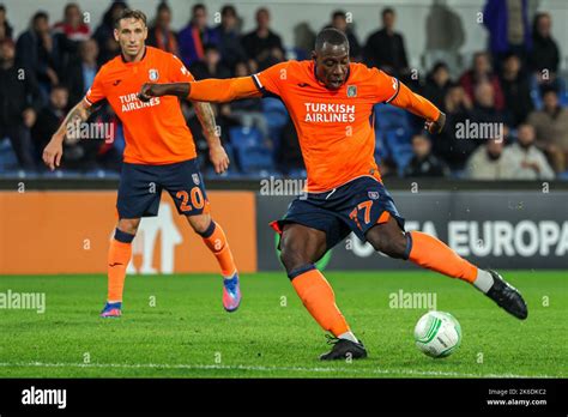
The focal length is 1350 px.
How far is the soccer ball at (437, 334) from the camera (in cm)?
854.7
